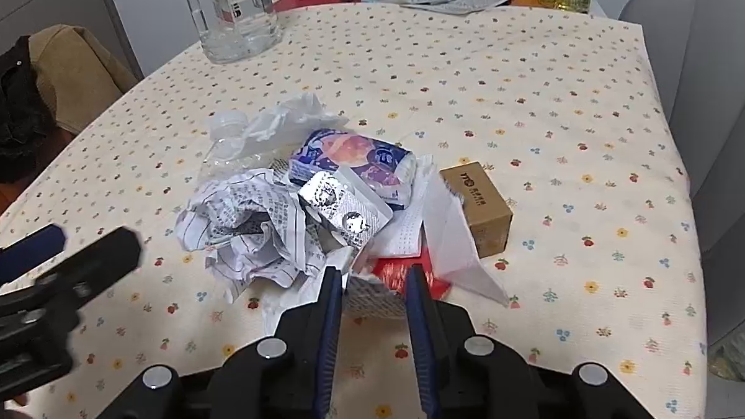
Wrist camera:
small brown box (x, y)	478,207
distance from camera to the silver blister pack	18 centimetres
